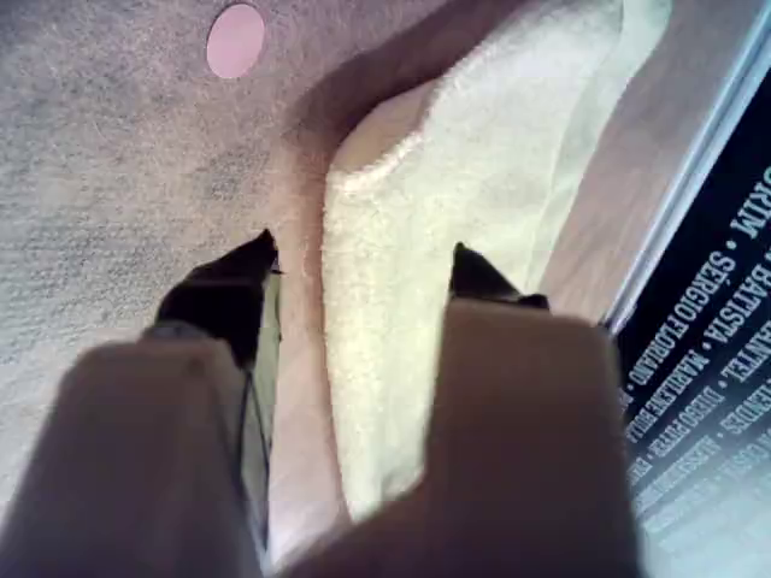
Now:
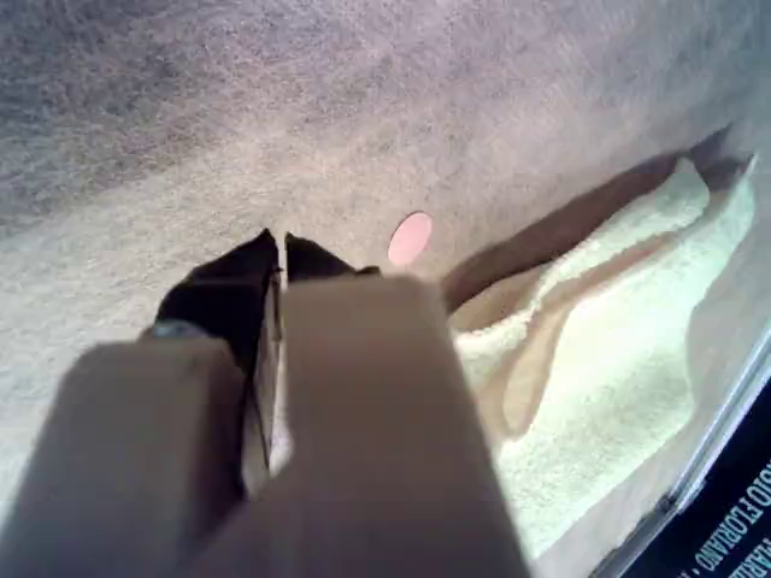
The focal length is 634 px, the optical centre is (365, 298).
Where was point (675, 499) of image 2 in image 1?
[609, 324]
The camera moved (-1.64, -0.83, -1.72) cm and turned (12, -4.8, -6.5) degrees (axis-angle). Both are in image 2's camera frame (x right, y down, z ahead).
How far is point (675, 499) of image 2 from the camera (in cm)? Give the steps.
In image 1: (609, 324)
Lens distortion: small
With the camera's turn undone = (609, 324) rotated by (-12, 4.8, 6.5) degrees = (670, 497)
Parallax in x = 670 - 675 = -5 px, too small to triangulate
Estimated depth ≈ 75.8 cm
